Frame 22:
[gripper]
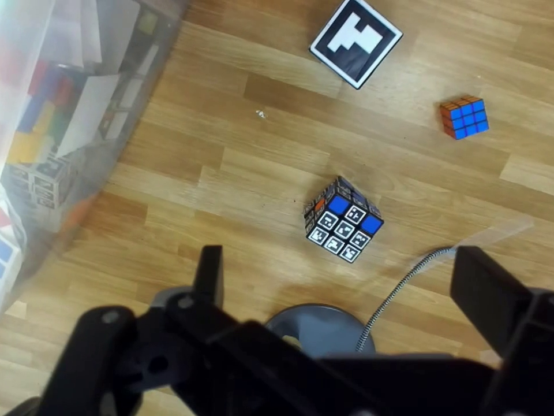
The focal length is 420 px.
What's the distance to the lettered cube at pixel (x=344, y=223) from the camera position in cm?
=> About 41.8 centimeters
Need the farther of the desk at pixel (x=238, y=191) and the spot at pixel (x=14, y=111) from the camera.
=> The desk at pixel (x=238, y=191)
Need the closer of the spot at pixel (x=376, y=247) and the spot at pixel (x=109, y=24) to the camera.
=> The spot at pixel (x=109, y=24)
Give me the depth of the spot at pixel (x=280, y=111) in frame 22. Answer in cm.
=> About 44.0 centimeters
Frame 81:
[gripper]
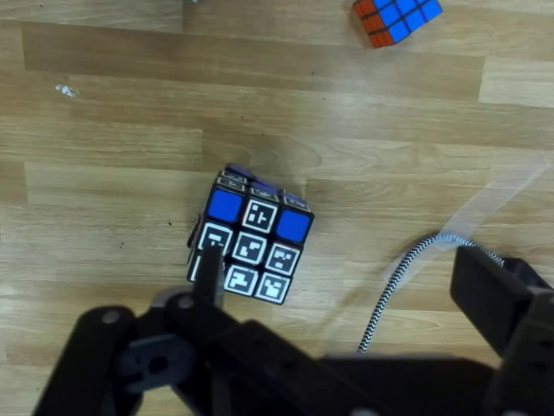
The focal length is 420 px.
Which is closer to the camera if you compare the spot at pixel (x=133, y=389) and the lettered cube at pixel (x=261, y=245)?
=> The spot at pixel (x=133, y=389)
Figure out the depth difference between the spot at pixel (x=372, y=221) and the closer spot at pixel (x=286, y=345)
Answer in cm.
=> About 20.0 centimeters
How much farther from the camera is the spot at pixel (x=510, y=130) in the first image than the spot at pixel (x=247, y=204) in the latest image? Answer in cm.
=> 21.2 centimeters
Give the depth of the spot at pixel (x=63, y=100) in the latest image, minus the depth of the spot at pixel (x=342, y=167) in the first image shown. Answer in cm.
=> -20.6 centimeters
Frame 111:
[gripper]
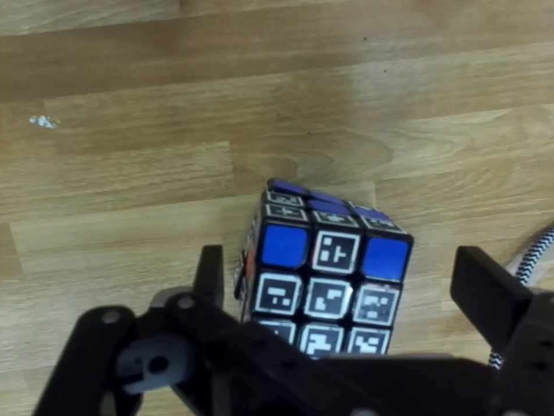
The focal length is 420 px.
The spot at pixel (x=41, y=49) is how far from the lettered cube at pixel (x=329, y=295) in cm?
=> About 16.0 centimeters
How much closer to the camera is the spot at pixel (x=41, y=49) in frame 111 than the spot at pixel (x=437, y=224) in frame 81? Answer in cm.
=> 11.6 centimeters
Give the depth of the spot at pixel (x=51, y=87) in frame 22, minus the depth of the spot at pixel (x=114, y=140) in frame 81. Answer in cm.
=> -4.1 centimeters
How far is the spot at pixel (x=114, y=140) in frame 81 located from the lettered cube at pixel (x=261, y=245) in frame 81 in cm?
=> About 11.7 centimeters
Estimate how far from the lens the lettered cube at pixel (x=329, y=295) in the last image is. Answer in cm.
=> About 16.0 centimeters
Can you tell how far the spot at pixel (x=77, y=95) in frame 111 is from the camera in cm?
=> About 18.6 centimeters
